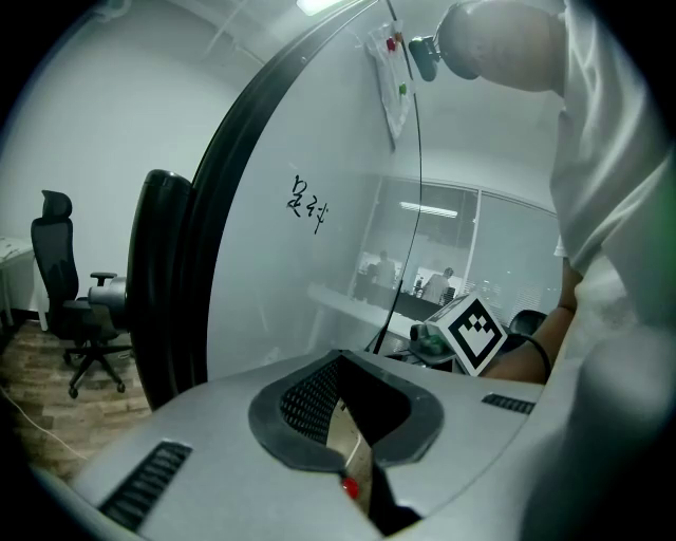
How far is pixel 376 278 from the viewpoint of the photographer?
1.304 feet

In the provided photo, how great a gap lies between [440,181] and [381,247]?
1957 millimetres

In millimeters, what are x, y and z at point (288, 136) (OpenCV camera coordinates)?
(-31, -87, 82)

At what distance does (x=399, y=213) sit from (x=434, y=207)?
63.05 inches

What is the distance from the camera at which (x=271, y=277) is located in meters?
0.11

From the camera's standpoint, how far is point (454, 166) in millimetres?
1468

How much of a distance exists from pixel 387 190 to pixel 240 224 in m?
0.28

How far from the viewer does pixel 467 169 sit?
139.3 centimetres

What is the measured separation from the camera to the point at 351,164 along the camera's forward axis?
5.99 inches

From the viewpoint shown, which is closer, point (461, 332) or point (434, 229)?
point (461, 332)

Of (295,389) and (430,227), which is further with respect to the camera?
(430,227)

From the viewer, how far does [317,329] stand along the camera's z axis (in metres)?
0.19

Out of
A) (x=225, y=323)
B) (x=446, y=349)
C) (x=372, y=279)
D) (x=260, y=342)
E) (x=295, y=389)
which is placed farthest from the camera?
(x=372, y=279)

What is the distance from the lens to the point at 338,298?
22.1cm

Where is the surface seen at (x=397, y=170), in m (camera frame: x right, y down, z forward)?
(0.135, -0.226, 0.308)

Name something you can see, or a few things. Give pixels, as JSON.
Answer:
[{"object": "office chair", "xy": [73, 306]}]

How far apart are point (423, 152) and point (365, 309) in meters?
2.34

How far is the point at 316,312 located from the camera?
17.8cm
